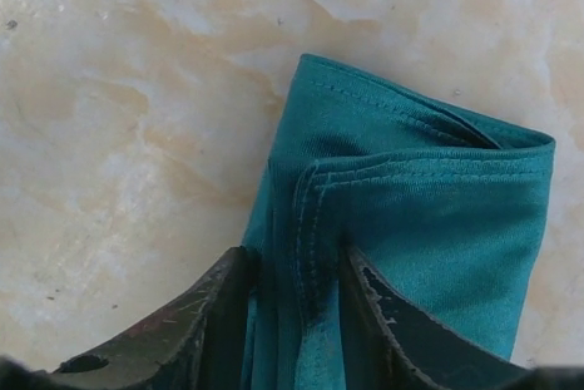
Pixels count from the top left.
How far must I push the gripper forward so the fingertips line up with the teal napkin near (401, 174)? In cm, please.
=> 1.6 centimetres
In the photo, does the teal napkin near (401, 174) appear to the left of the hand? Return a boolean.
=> False
